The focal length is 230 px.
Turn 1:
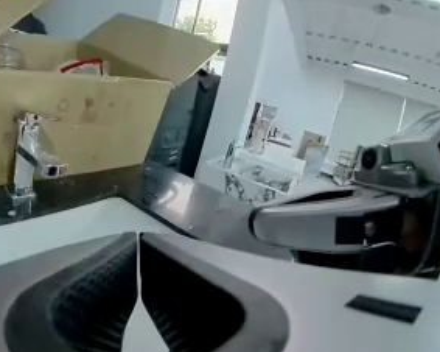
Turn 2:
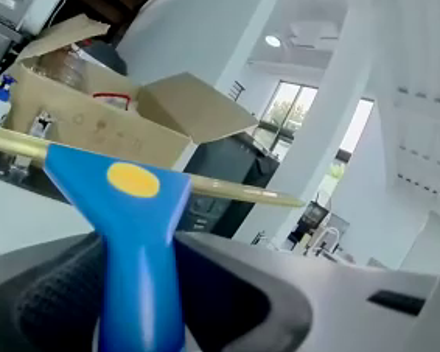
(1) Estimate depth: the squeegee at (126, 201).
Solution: roughly 11.5 cm
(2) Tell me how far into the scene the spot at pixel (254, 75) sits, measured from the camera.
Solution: roughly 614.2 cm
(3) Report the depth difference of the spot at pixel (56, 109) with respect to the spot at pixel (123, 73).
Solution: roughly -92.2 cm
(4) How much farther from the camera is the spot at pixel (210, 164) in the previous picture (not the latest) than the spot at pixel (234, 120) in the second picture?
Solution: 38.8 cm
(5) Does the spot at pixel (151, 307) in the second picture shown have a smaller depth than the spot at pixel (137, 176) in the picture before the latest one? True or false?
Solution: true
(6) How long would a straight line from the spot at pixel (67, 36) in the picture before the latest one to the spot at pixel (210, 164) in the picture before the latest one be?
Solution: roughly 110.8 cm
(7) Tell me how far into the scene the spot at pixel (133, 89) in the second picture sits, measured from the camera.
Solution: roughly 103.4 cm
